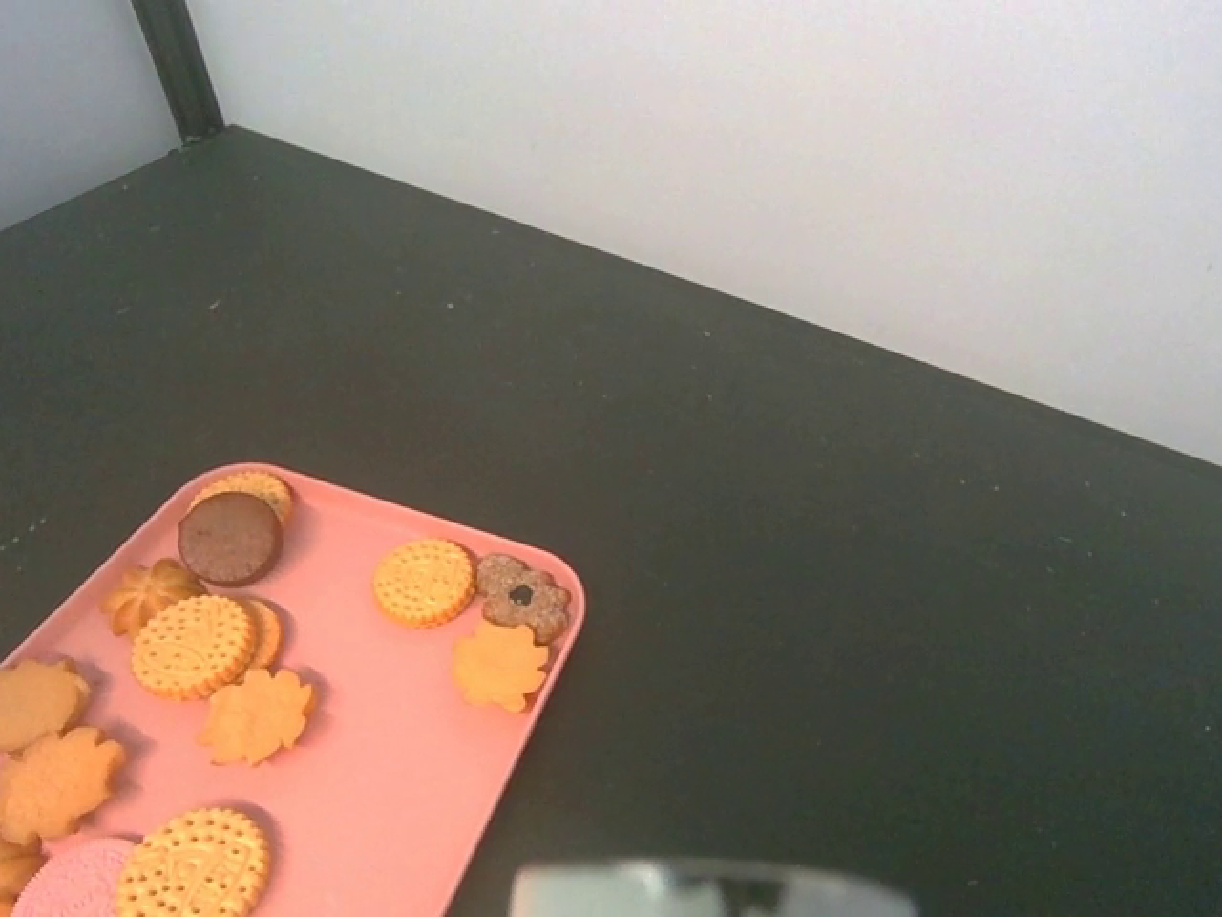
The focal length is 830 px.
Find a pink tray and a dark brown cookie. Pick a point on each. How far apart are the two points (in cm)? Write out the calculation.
Pink tray: at (373, 801), depth ≈ 32.5 cm
Dark brown cookie: at (231, 524), depth ≈ 38.3 cm
Difference across the image ≈ 13.6 cm
Depth difference = 38.3 - 32.5 = 5.8 cm
Distance = √(difference across the image² + depth difference²) = √(13.6² + 5.8²) = 14.8 cm
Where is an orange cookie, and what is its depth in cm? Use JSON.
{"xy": [23, 702], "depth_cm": 32.8}
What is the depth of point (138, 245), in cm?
58.7
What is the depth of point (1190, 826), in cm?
34.2
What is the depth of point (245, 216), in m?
0.624
